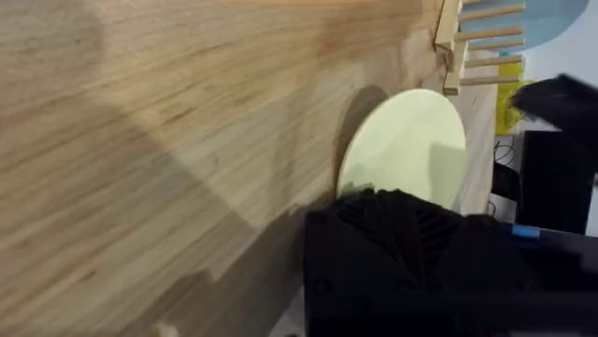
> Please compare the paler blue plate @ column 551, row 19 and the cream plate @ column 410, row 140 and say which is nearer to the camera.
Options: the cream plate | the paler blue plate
the cream plate
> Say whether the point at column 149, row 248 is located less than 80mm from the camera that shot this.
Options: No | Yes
No
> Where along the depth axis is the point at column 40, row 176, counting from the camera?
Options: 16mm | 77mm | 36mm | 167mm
77mm
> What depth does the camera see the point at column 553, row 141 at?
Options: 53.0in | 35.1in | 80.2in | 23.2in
80.2in
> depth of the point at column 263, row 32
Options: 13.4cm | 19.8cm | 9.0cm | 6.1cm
13.4cm
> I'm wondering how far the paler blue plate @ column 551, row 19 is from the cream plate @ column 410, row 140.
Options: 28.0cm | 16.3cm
28.0cm
